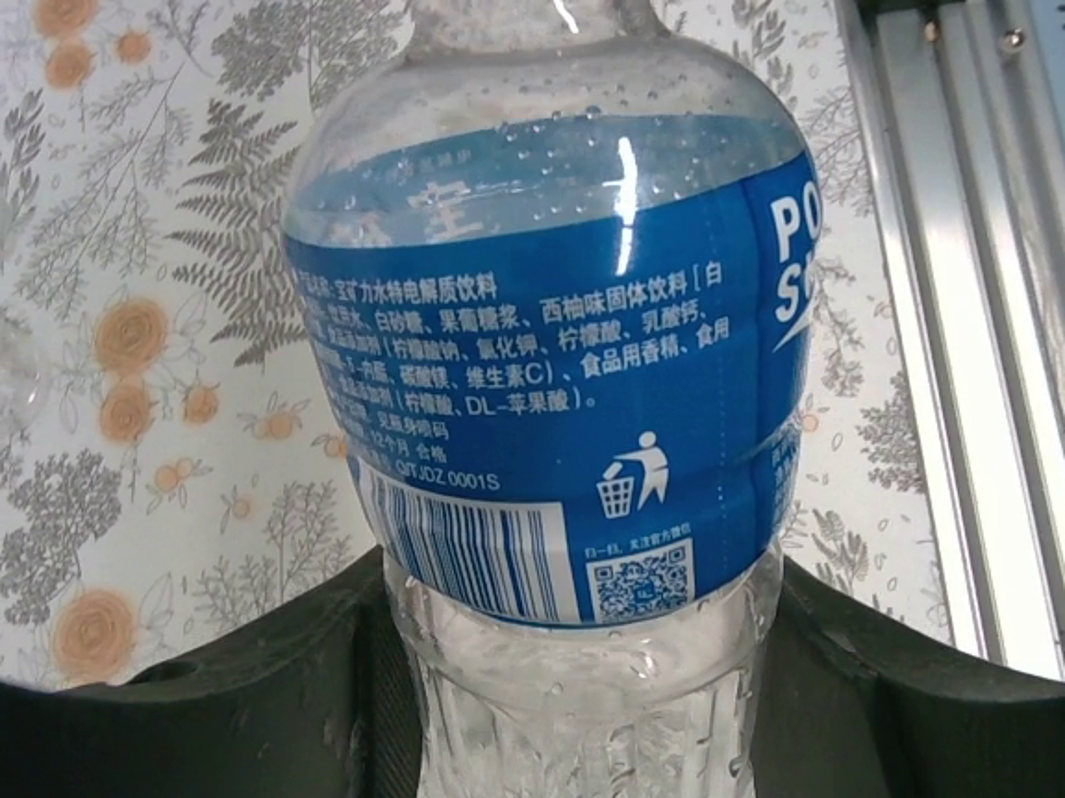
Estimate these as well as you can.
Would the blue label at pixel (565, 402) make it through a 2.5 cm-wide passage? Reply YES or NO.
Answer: NO
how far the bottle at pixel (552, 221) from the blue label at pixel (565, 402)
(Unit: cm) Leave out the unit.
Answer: 1.7
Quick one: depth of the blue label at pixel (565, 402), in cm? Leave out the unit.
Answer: 7.1
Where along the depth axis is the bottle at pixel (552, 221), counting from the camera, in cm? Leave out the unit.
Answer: 6.5
